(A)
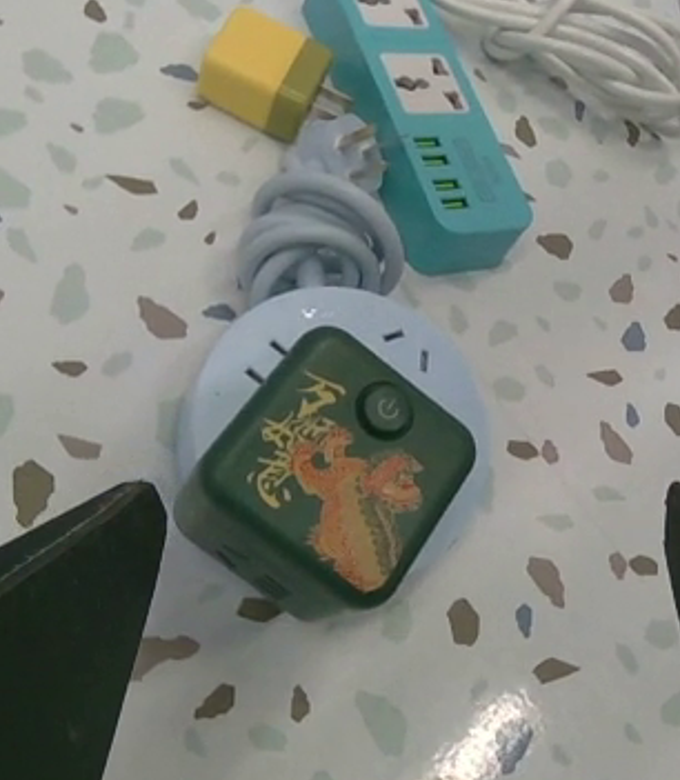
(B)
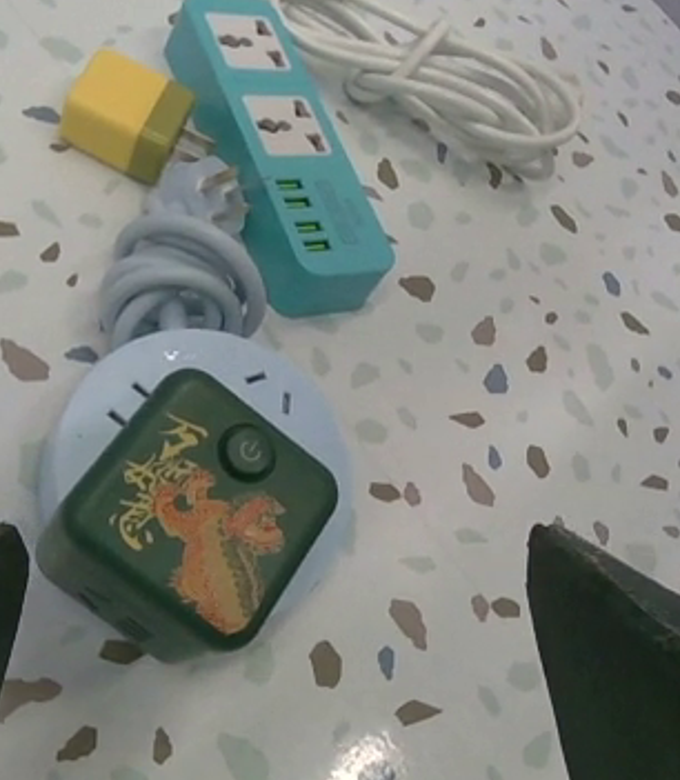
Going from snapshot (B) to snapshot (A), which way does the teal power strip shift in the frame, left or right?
Right.
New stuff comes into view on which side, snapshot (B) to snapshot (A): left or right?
Left.
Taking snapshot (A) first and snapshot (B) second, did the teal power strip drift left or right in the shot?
Left.
